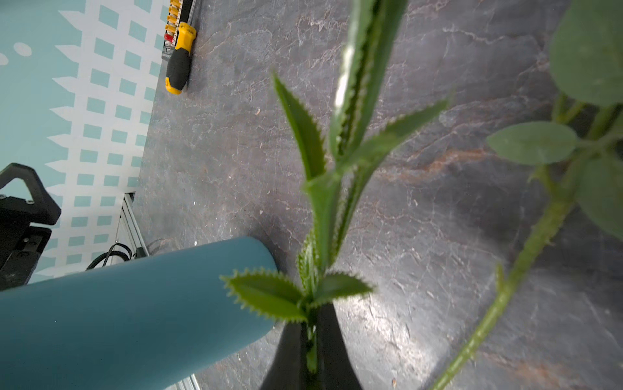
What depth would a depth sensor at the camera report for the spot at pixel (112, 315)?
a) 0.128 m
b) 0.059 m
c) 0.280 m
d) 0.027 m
a
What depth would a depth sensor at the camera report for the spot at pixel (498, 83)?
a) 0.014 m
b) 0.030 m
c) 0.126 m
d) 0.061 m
c
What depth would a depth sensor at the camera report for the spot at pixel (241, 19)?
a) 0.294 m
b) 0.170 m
a
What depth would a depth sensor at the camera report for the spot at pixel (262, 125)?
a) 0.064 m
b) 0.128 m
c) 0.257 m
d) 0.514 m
c
